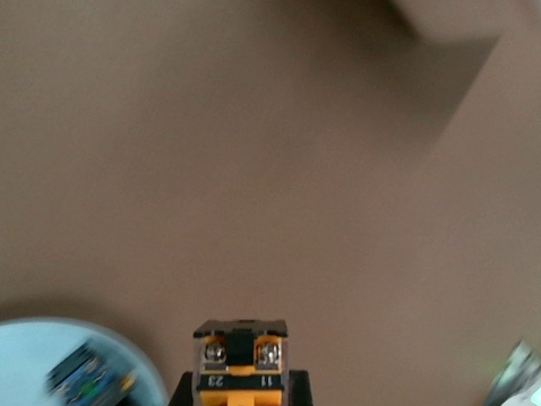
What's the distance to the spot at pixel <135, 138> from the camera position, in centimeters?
Roughly 30.5 cm from the viewpoint.
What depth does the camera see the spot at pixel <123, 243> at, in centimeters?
Maybe 30.7 cm.
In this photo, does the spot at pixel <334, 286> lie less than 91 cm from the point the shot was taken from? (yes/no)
Yes
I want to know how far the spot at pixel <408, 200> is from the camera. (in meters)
0.430 m, roughly.
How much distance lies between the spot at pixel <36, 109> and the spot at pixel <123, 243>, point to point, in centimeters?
Around 10.2 cm, point to point.
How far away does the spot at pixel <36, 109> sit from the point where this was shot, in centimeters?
I'd say 27.6 cm.
